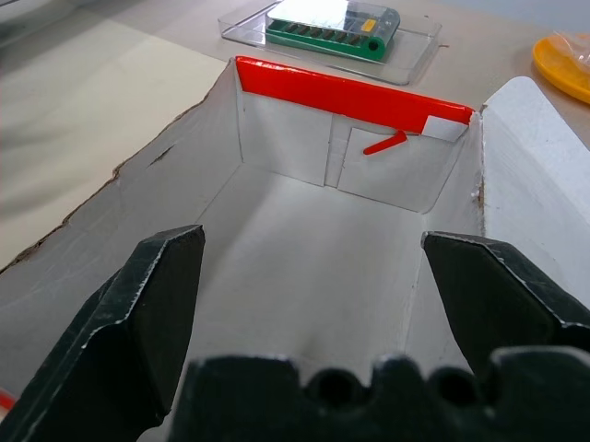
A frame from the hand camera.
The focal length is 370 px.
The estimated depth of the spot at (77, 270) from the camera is 0.160 m.
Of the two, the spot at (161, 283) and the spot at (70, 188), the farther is the spot at (70, 188).
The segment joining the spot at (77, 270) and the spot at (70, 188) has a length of 0.140 m.
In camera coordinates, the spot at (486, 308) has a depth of 0.073 m.
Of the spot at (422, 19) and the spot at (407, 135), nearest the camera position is the spot at (407, 135).
